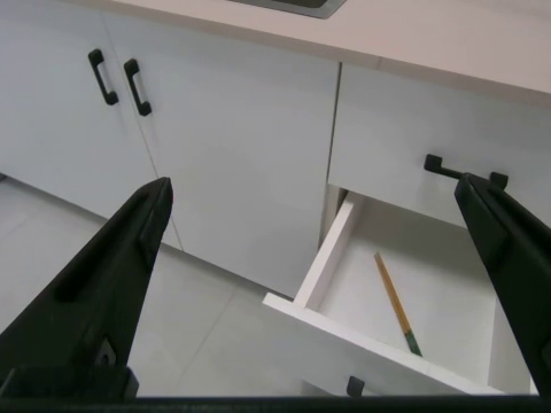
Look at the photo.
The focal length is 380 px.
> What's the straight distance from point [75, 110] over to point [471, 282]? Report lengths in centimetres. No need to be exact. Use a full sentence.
Going straight from point [75, 110] to point [471, 282] covers 86 centimetres.
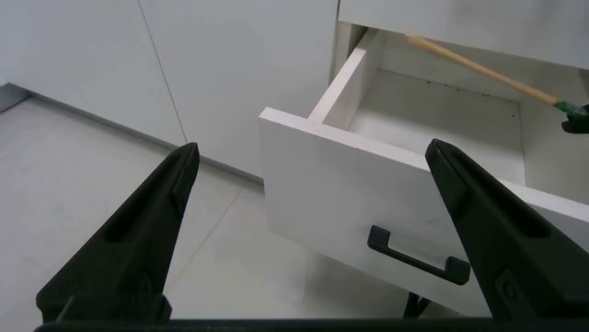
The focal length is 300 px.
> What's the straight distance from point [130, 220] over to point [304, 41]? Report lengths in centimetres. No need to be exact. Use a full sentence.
Going straight from point [130, 220] to point [304, 41] covers 44 centimetres.
